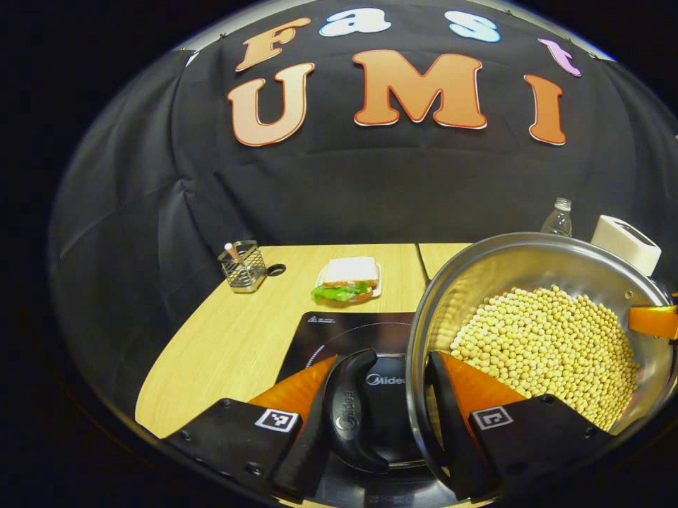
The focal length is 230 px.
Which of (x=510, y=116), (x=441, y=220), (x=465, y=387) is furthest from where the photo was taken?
(x=441, y=220)

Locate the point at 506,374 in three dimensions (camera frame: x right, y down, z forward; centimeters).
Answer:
(12.3, 10.7, 11.3)

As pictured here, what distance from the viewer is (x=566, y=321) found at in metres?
0.125

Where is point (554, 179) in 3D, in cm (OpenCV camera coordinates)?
(59.2, -25.2, 38.4)

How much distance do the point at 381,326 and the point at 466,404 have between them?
25.7cm

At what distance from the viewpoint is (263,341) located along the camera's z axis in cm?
36.3

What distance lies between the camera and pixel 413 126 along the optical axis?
0.471 m

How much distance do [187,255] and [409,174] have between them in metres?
0.837

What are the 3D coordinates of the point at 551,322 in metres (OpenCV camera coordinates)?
(0.202, 0.077, 0.137)

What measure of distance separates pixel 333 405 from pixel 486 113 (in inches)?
26.57

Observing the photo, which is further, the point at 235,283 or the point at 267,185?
the point at 267,185

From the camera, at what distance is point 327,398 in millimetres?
84

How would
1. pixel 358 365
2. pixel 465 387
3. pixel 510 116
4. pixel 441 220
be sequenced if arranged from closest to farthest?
pixel 465 387 < pixel 358 365 < pixel 510 116 < pixel 441 220

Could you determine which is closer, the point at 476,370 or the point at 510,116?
the point at 476,370

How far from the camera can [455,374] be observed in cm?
8.9

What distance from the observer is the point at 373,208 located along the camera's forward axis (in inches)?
25.34

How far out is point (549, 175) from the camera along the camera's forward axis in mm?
384

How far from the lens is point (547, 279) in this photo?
163 mm

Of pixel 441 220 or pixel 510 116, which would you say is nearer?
pixel 510 116

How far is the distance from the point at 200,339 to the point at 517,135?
36.46 inches

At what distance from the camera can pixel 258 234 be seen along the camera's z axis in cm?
82.9

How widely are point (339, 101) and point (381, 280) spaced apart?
53.2cm

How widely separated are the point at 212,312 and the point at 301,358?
304 mm
